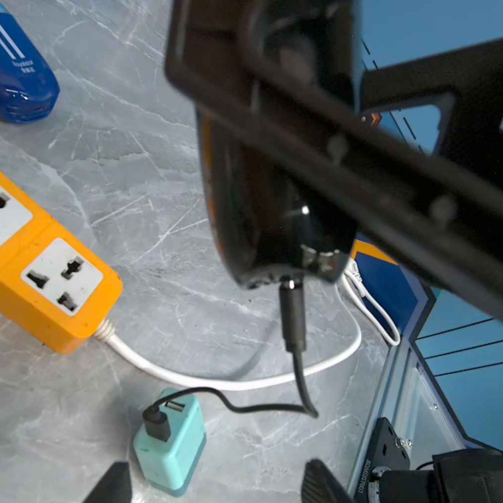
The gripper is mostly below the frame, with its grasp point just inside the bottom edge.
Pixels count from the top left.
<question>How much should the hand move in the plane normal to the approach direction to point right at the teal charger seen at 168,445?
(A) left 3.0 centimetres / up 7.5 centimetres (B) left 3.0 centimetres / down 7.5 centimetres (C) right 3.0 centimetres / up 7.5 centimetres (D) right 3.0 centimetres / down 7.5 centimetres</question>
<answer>B</answer>
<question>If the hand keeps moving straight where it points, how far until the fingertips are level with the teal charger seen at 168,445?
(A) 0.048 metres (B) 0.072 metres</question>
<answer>B</answer>
